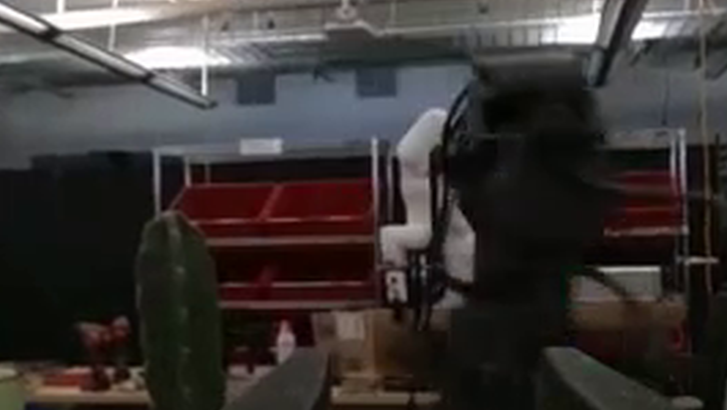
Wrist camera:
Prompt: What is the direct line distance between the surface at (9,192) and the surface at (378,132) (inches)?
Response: 79.0 inches

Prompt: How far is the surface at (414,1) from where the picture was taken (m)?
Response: 4.941 metres

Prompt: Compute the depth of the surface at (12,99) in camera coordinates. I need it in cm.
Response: 520.0 centimetres

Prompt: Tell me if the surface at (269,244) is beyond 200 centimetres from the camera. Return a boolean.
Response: true

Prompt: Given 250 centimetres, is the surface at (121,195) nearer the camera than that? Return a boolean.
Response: false

